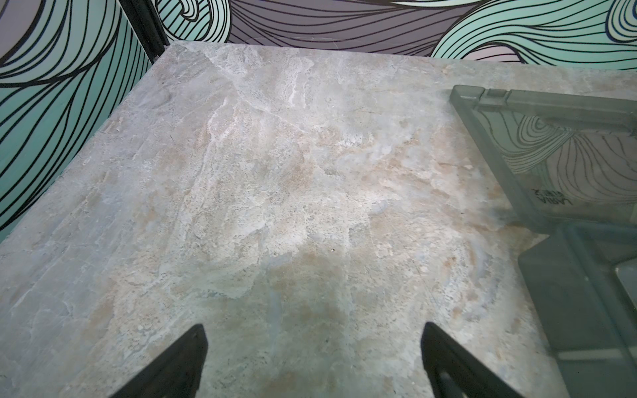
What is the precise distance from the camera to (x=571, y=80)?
1.067 feet

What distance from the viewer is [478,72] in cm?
33.0

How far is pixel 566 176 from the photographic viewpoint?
8.56 inches

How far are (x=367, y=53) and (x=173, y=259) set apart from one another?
370 millimetres

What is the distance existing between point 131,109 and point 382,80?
12.40 inches

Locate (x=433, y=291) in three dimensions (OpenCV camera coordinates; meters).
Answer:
(0.086, 0.058, 0.160)

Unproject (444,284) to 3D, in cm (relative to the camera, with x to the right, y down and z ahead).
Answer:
(9.5, 5.4, 16.3)

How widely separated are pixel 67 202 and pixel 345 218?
23.9 cm

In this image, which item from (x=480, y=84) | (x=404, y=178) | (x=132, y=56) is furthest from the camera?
(x=132, y=56)

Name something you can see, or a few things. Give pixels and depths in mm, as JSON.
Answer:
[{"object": "case lid", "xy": [483, 138], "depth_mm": 232}]

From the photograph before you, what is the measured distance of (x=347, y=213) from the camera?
19.2 cm

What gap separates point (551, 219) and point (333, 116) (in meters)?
0.21

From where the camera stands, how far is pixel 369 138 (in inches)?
9.60

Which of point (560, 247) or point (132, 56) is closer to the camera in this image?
point (560, 247)

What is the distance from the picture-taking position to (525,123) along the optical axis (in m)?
0.26

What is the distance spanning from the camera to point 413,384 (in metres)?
0.13

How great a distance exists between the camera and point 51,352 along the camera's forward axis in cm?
13.4

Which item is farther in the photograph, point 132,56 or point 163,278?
point 132,56
